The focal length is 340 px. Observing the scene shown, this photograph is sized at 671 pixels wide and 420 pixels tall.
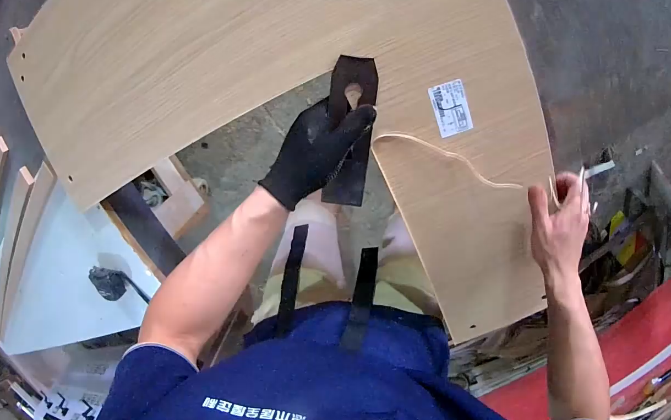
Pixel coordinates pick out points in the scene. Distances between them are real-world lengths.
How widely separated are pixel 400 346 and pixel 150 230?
0.47 metres

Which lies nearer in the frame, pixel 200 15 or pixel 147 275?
pixel 200 15

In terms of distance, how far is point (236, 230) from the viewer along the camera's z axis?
0.35m

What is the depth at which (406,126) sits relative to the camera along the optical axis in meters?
0.37

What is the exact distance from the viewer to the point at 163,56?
0.33m

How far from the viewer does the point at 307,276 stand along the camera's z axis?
0.62 meters

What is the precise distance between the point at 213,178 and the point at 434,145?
1.14 m

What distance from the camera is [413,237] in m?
0.43

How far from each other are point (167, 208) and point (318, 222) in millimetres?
599

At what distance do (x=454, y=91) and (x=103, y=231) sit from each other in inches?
23.09

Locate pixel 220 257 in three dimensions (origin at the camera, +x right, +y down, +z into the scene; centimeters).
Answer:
(-12.1, 5.2, 34.4)

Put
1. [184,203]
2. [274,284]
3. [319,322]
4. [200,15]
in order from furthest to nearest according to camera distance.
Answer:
[184,203]
[274,284]
[319,322]
[200,15]

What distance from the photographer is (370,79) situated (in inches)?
13.49

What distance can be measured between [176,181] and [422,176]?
91.2 cm

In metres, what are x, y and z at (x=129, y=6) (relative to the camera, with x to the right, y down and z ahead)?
(-0.253, -0.240, 0.301)

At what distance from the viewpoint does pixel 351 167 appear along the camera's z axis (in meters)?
0.39

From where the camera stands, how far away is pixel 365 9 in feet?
1.00

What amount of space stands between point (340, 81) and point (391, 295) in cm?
37.9

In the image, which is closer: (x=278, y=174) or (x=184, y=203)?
(x=278, y=174)

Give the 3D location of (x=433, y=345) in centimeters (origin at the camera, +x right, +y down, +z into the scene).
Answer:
(15.7, 22.0, 50.1)

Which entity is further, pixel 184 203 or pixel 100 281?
pixel 184 203

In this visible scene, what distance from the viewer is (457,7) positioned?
11.63 inches

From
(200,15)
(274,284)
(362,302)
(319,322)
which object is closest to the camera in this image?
(200,15)
